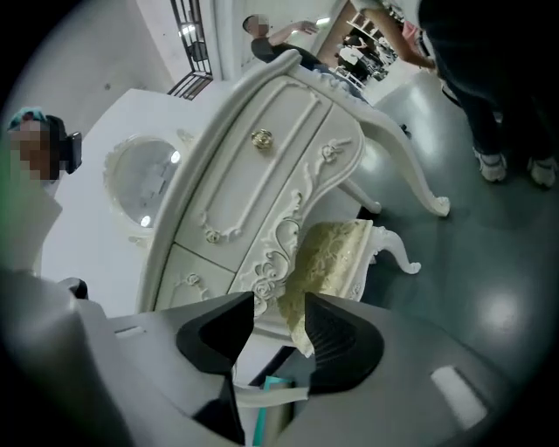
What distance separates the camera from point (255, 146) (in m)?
0.18

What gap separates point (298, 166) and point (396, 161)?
0.33 metres

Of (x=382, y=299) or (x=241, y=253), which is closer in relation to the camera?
(x=241, y=253)

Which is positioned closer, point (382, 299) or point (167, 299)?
point (167, 299)

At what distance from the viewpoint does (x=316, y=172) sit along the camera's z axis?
7.80 inches

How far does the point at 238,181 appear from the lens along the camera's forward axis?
0.19m

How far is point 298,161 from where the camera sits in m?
0.19

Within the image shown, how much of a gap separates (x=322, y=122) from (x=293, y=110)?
0.05 m

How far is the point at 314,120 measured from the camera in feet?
0.61

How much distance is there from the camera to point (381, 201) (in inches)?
26.78

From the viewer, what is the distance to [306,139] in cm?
18.8

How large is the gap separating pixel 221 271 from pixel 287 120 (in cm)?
27.1

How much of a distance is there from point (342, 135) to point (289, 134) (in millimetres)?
99

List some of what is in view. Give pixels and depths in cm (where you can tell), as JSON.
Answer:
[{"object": "curved table leg", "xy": [417, 181]}, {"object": "white dressing table", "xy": [261, 166], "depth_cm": 18.9}, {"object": "stool", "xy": [330, 257]}]

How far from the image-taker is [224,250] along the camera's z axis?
0.660 ft

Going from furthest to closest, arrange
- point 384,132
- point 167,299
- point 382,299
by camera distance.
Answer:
point 382,299 > point 384,132 > point 167,299

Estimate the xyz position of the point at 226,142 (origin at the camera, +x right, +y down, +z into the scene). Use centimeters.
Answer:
(-8.2, -12.8, 17.4)

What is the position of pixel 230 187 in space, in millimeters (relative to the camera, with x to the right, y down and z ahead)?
(-77, -60, 189)
